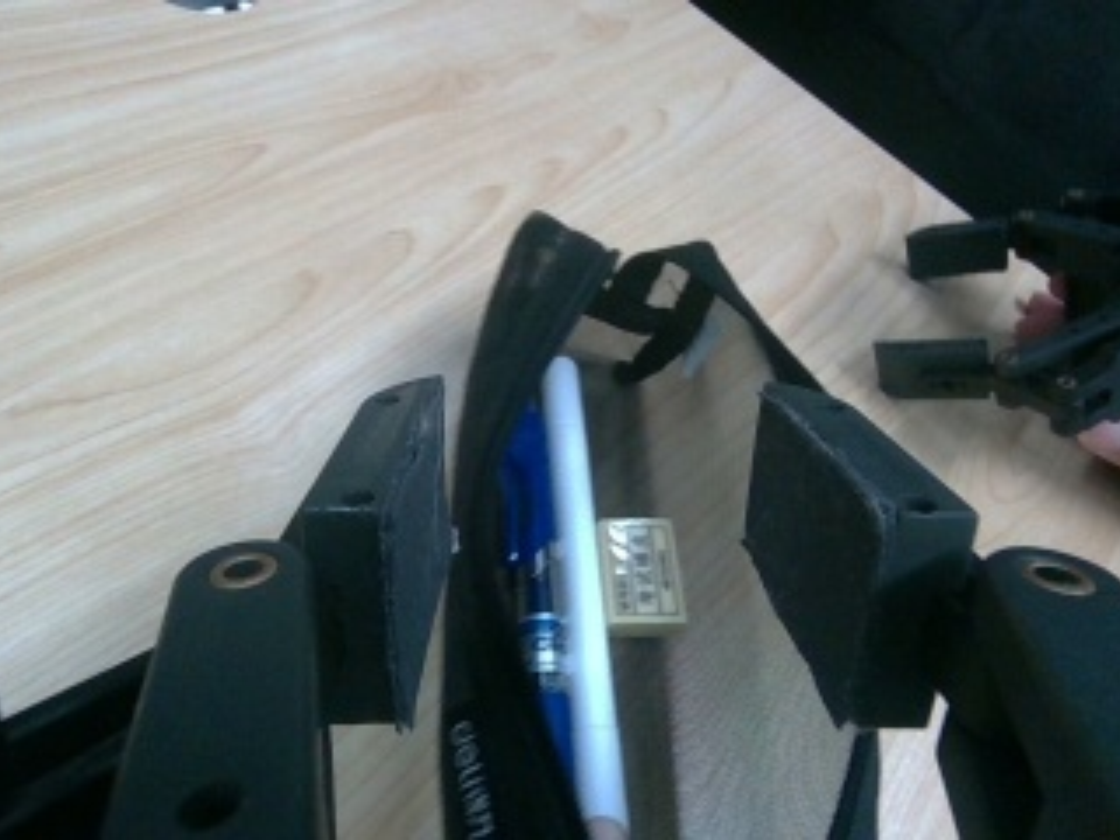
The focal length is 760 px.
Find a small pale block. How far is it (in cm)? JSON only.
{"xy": [638, 572], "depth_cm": 21.5}
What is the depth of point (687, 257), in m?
0.220
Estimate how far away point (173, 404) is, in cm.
21.9
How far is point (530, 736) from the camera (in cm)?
12.4
